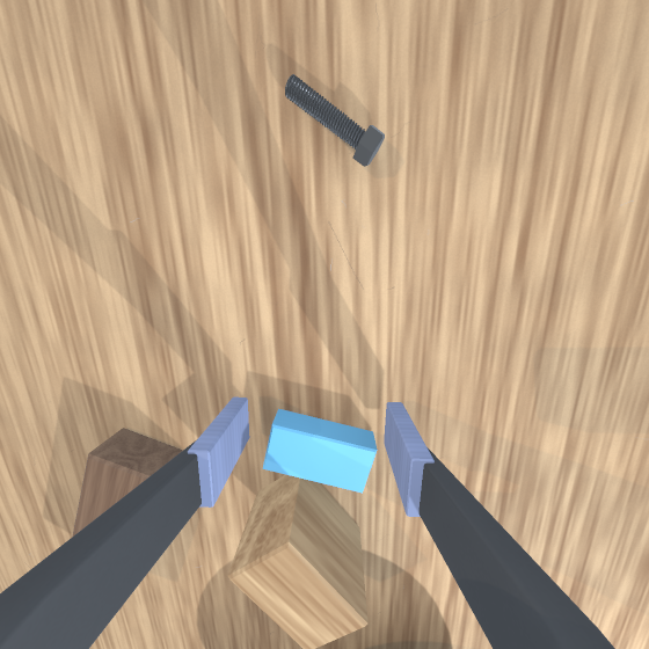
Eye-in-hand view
| fingers to the surface at [195, 376] forward along the gripper's axis (m) | 0.011 |
| the bolt at [335, 121] fingertip range (m) | 0.137 |
| gripper advance needed to reach the surface at [548, 325] (m) | 0.006 |
| wrist-cam end effector alignment to the block at [303, 562] (m) | 0.004 left and 0.047 down |
